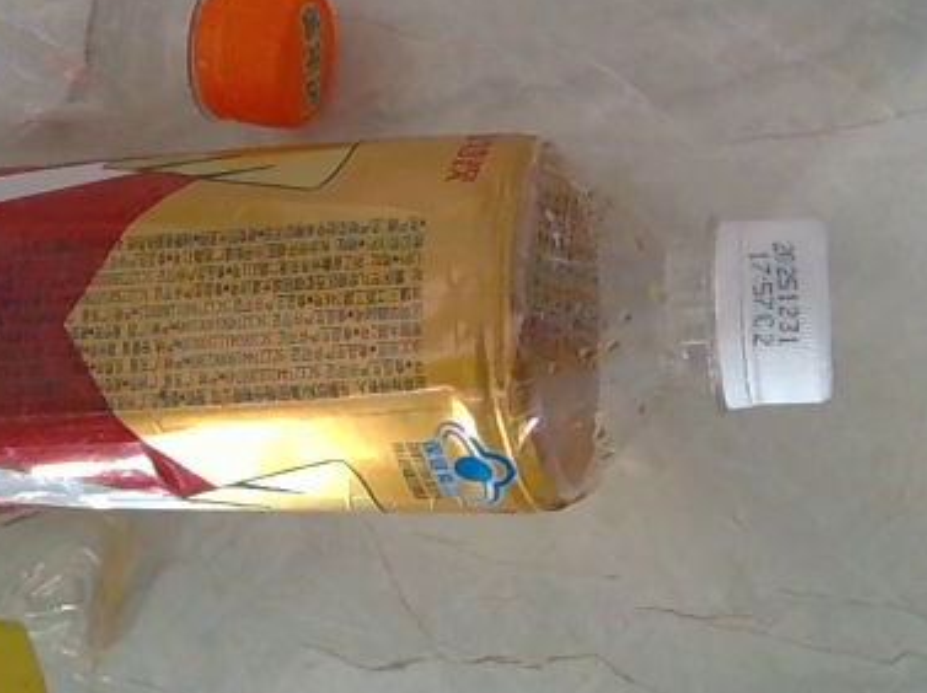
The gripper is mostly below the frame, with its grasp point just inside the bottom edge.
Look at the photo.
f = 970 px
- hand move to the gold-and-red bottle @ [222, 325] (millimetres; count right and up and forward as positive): [-47, +2, +68]
